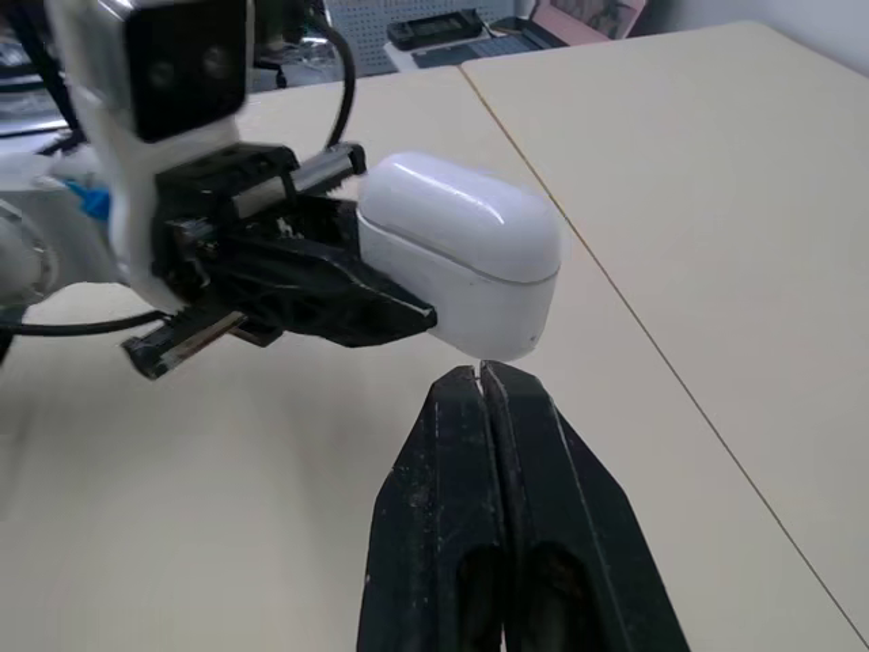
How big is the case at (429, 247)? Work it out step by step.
Real size ≈ 4.8 cm
Edge pixels: (357, 221), (552, 292)
Size in the image = √((552 - 357)² + (292 - 221)²) = 208 px
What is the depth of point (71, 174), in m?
0.208
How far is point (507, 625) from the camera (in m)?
0.063
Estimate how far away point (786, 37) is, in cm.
66.9
